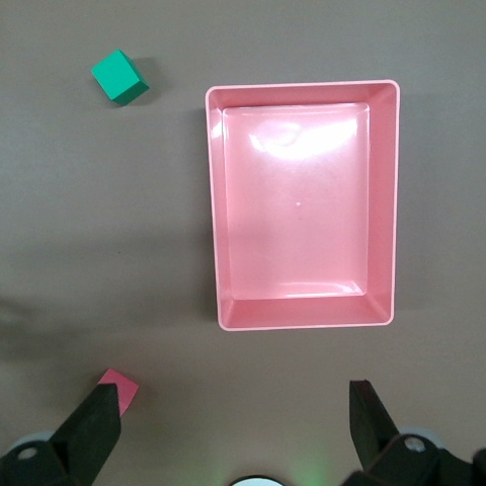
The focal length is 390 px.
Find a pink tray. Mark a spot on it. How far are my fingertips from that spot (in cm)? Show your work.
Where the fingertips would meet: at (234, 387), depth ~ 16.4 cm
Pink tray: at (217, 203), depth ~ 55.2 cm
Forward = object depth - fingertip depth = 55.2 - 16.4 = 38.8 cm
Right of the fingertips ~ -5.0 cm
Down from the fingertips ~ -11.8 cm
Straight-line distance = sqrt(forward**2 + right**2 + down**2) = sqrt(38.8**2 + (-5.0)**2 + (-11.8)**2) = 40.9 cm
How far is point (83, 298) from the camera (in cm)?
63.8
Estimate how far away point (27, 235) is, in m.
0.62
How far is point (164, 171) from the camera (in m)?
0.60
